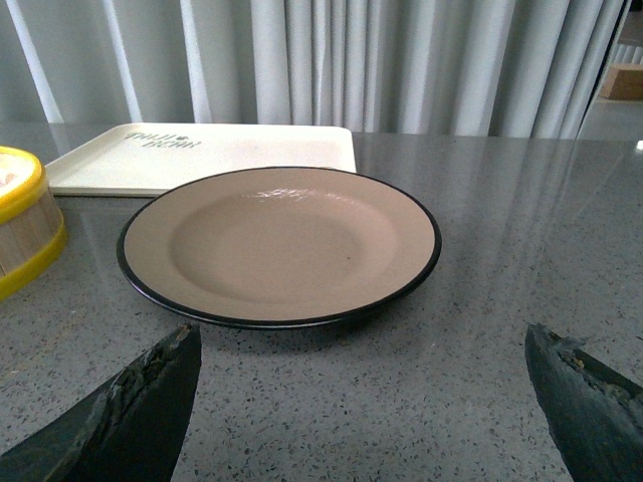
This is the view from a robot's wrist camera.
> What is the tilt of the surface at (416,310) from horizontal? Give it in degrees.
0
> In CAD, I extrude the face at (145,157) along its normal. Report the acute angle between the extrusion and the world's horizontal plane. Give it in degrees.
89
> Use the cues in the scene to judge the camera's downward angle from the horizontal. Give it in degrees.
30
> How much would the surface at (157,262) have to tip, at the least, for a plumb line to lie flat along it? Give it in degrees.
64
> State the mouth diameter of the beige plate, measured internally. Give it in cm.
20.2
